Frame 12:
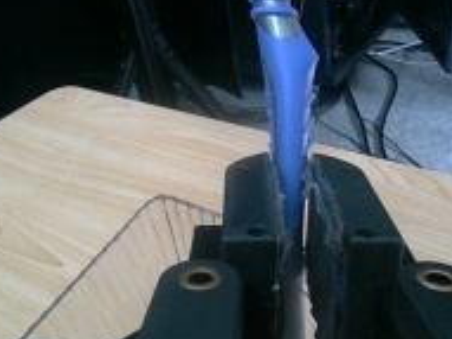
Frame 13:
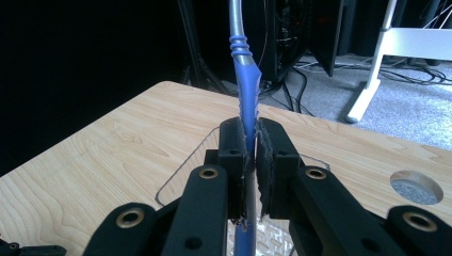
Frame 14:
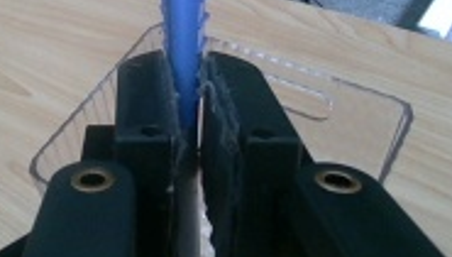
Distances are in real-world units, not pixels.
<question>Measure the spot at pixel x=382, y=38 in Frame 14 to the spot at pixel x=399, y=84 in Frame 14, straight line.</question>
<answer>5 centimetres</answer>
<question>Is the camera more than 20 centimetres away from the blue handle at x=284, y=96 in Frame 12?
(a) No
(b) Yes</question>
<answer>(a) No</answer>
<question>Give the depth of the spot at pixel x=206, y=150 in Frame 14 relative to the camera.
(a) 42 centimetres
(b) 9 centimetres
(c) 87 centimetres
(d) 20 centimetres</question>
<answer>(b) 9 centimetres</answer>
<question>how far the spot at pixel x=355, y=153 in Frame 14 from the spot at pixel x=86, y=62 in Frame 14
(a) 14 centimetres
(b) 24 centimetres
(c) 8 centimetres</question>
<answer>(b) 24 centimetres</answer>
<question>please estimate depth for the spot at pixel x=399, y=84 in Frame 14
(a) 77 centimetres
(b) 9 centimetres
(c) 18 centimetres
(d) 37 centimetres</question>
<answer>(d) 37 centimetres</answer>
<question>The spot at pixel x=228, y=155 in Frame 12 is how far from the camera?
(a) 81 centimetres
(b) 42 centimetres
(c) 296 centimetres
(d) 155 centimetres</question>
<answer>(b) 42 centimetres</answer>
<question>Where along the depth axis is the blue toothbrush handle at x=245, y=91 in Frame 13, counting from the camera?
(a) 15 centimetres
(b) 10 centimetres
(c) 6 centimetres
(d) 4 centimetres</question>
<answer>(b) 10 centimetres</answer>
